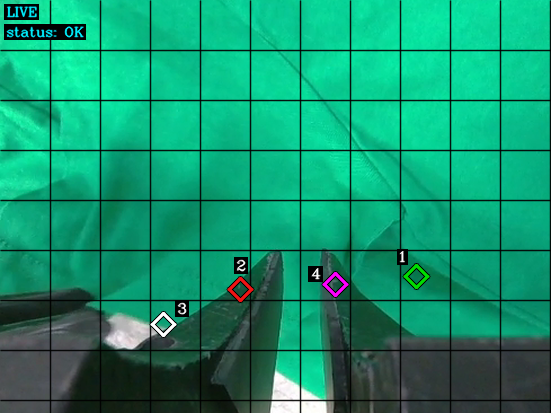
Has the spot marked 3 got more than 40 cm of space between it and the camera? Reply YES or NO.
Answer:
NO.
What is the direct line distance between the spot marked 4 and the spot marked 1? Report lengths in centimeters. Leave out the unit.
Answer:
7.3
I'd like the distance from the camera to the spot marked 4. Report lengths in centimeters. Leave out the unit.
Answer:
11.3
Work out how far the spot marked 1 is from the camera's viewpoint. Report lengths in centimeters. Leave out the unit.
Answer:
17.3
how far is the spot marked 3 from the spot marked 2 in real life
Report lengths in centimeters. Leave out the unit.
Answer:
11.7
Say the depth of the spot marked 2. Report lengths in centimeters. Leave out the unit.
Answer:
11.1
